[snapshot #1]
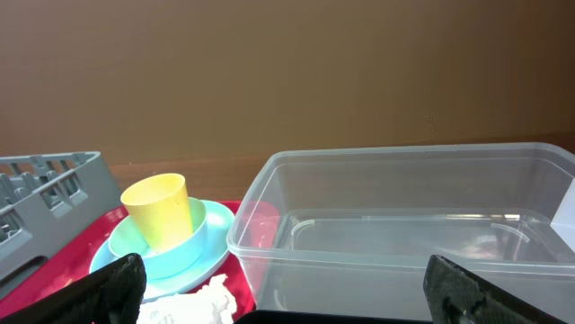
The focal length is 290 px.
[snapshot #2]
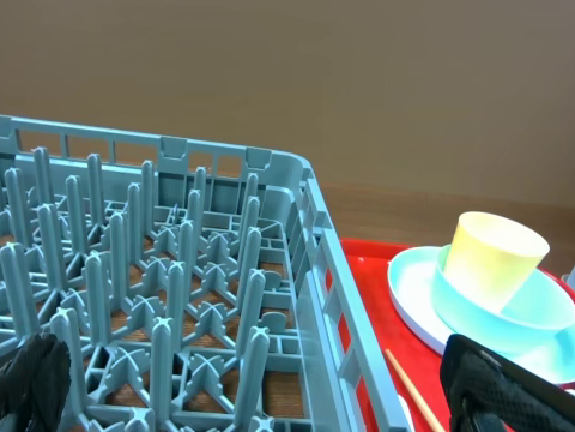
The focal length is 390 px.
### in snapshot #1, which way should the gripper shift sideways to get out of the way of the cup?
Right.

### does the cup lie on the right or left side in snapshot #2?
Right.

